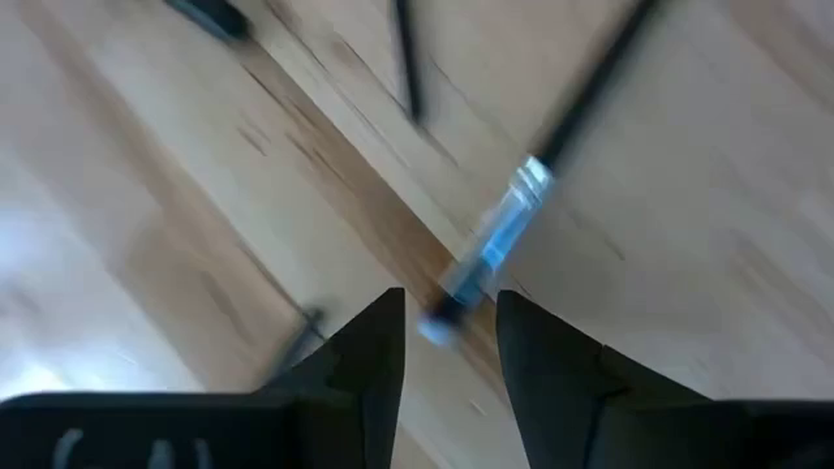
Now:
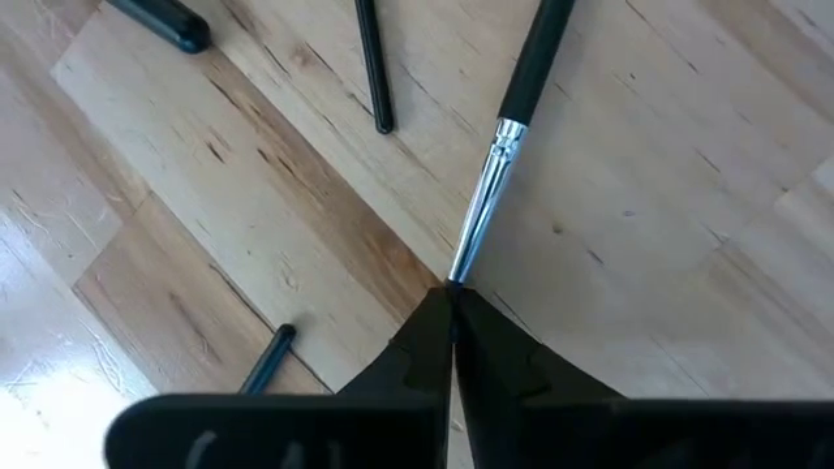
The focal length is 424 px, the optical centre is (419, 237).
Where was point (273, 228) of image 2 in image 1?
[303, 213]
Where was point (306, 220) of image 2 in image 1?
[336, 207]
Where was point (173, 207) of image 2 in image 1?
[209, 191]
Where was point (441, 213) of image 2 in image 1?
[464, 202]
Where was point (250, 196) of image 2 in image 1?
[283, 182]
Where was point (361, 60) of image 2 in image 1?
[393, 57]
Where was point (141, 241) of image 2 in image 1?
[176, 223]
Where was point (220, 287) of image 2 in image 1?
[251, 268]
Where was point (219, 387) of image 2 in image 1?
[245, 364]
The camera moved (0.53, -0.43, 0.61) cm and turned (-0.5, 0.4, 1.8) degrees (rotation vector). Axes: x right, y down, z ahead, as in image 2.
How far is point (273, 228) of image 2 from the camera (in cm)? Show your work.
Same point in image 1: (303, 213)
Lens distortion: small
With the camera's turn undone = (303, 213) rotated by (0.5, -0.4, -1.8) degrees = (299, 213)
Parallax in x = 299 - 273 = 26 px
Pixels from centre = 299 - 419 = -120 px
Depth = (focal length * move right - pixels from centre * move ahead) / parallax = (424 * 0.53 - (-120) * 0.61) / 26 = (224.72 - (-73.2)) / 26 = 297.92 / 26 = 11.5 cm
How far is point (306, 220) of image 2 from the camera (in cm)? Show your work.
Same point in image 1: (336, 207)
Lens distortion: small
With the camera's turn undone = (336, 207) rotated by (0.5, -0.4, -1.8) degrees = (332, 206)
Parallax in x = 332 - 306 = 26 px
Pixels from centre = 332 - 419 = -87 px
Depth = (focal length * move right - pixels from centre * move ahead) / parallax = (424 * 0.53 - (-87) * 0.61) / 26 = (224.72 - (-53.07)) / 26 = 277.79 / 26 = 10.7 cm
